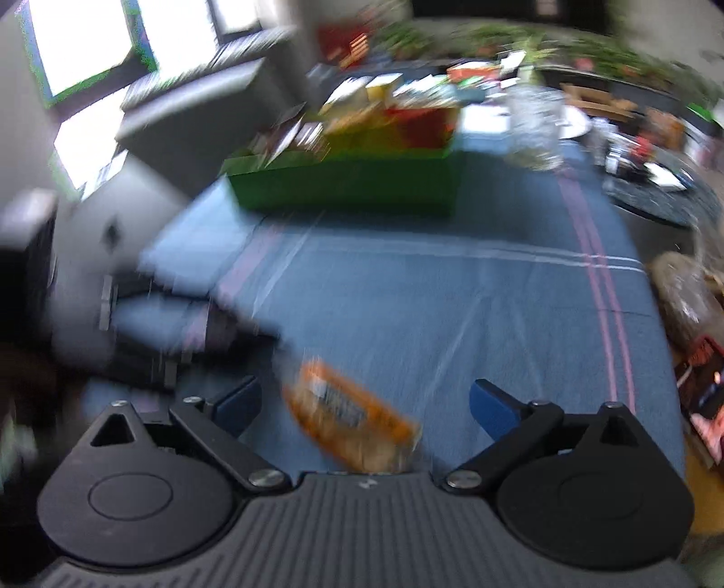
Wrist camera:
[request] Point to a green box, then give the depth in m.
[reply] (x=353, y=185), 0.31 metres
